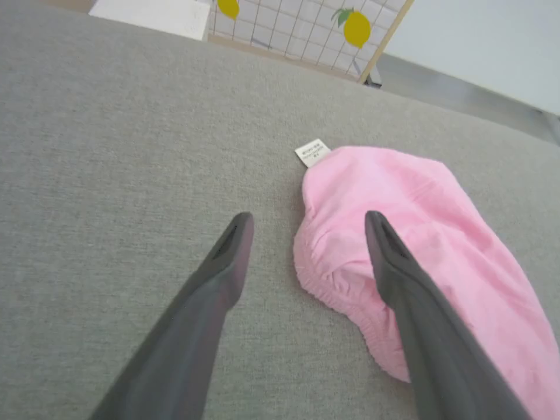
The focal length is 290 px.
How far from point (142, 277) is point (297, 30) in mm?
767

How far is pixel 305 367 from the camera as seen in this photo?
0.559ft

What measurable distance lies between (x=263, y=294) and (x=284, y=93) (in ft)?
0.652

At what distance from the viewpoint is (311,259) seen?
0.571 ft

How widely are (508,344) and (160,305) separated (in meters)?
0.210

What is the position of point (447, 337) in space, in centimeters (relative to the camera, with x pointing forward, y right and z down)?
(5.9, 3.6, 2.8)

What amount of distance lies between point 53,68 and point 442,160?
36.5 centimetres

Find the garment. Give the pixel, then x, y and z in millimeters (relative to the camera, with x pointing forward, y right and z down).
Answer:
[452,245], at (196, 123, 25)

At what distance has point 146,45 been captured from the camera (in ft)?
0.851

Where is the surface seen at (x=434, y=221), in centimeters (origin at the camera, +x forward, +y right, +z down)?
(20.9, 11.8, 0.8)

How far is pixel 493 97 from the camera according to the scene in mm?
1199

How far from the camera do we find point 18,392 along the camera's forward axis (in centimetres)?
13.2

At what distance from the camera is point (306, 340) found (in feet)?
0.579

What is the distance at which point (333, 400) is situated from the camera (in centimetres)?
16.7

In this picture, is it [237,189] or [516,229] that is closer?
[237,189]

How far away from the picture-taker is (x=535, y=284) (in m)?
0.256

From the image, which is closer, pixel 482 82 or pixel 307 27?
pixel 307 27

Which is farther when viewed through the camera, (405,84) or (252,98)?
(405,84)
